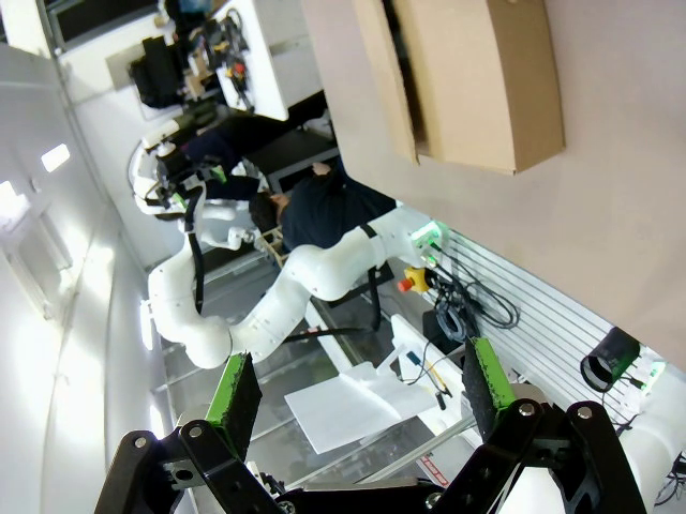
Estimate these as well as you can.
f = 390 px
Depth to the red button seen at (405, 284), please. Answer in cm. Digits only.
122.2
Depth to the spot at pixel (474, 304), please. Answer in cm. Digits only.
104.1
Depth to the spot at pixel (563, 297), please. Answer in cm. Digits only.
72.2
Depth to the spot at pixel (115, 69), please. Answer in cm. Digits only.
453.8
Depth to the spot at pixel (421, 261), please. Answer in cm. Digits only.
108.1
